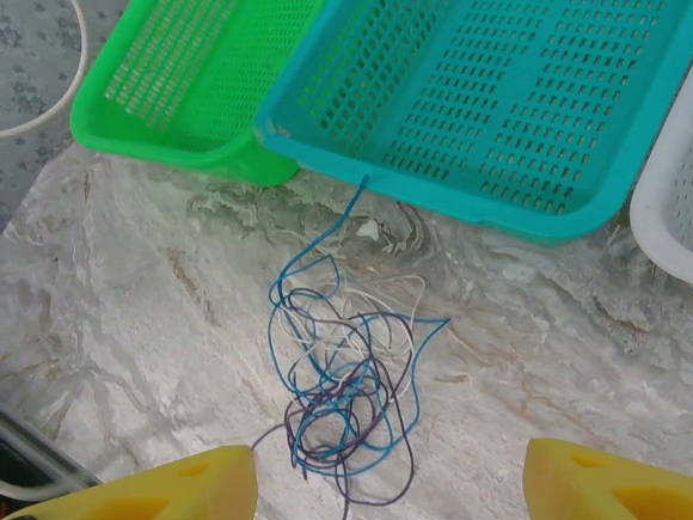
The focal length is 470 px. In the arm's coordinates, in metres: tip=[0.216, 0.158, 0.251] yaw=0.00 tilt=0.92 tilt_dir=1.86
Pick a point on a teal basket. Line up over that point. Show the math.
Teal basket: at (478, 207)
Where the gripper would land: (520, 486)
Offset right in the picture ≈ 0.007 m, ignoring height (the point only appears left of the landing spot because of the viewpoint)
Offset up in the picture ≈ 0.139 m
Picture right, in the arm's axes = (cos(yaw), sin(yaw)) = (cos(0.00), sin(0.00)) = (1.000, 0.000)
Picture up, in the arm's axes = (-sin(yaw), cos(yaw)) = (0.000, 1.000)
Move = offset right × picture right + offset up × picture up = 0.007 × (1.000, 0.000) + 0.139 × (0.000, 1.000) = (0.007, 0.139) m
New position = tip + move = (0.216, 0.158) + (0.007, 0.139) = (0.223, 0.297) m
Length of the move = √(0.007² + 0.139²) = 0.139 m
Lined up already (within 0.02 m)? 0.139 ≥ 0.02, so no
